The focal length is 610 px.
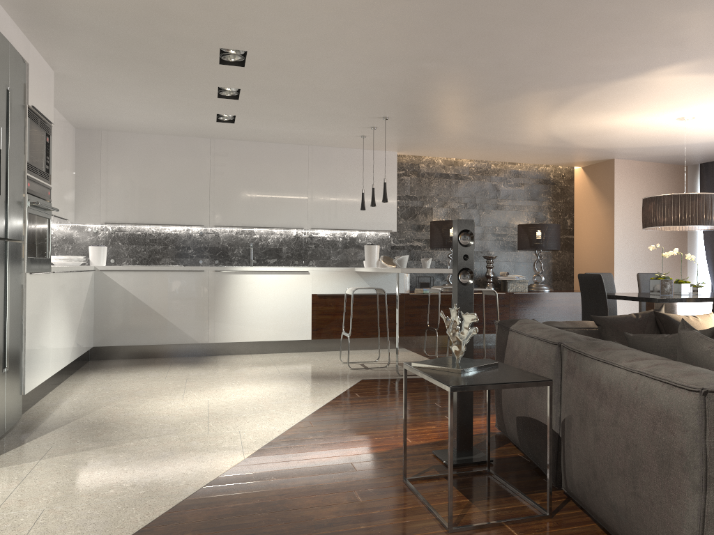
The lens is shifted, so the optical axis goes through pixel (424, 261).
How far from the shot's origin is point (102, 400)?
15.0 feet

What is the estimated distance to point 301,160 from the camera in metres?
7.51

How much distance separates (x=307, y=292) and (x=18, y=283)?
3.51 metres

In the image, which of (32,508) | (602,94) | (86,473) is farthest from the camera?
(602,94)

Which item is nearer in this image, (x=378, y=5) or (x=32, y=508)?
(x=32, y=508)

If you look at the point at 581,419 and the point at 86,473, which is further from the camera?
the point at 86,473

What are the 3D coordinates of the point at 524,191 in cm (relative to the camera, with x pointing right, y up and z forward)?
(146, 101, 893)

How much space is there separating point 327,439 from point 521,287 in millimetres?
5190

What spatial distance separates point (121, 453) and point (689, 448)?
2.88 meters

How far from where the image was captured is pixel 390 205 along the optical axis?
789cm

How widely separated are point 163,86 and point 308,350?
338 cm

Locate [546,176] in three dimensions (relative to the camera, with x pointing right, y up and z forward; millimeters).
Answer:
(1798, 1252, 9043)

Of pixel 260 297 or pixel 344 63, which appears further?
pixel 260 297

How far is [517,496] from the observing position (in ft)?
8.94

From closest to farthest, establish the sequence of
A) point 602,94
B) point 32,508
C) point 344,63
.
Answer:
point 32,508
point 344,63
point 602,94

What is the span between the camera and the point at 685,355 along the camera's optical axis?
2.32 m

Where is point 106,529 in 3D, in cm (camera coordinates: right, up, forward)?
(-122, -103, 235)

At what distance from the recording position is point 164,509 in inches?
100

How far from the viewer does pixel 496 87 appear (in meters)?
5.05

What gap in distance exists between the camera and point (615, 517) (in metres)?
2.16

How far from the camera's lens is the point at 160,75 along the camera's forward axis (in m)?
4.80

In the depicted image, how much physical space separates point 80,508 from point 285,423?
1487 millimetres

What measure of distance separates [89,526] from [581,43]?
12.4 feet
